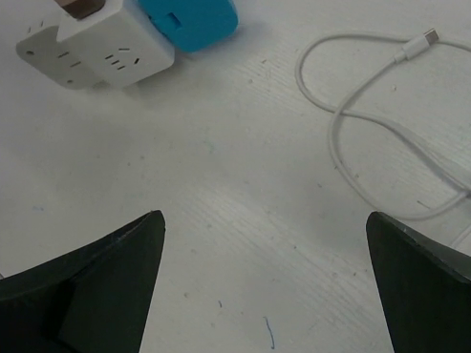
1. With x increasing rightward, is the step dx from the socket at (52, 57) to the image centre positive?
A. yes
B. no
A
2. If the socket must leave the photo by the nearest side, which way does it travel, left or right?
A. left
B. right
A
